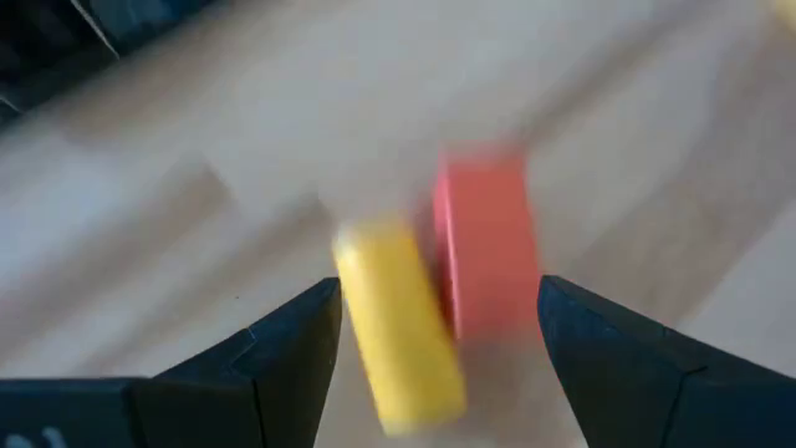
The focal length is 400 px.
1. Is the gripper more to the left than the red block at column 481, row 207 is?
Yes
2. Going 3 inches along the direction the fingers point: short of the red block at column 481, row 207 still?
No
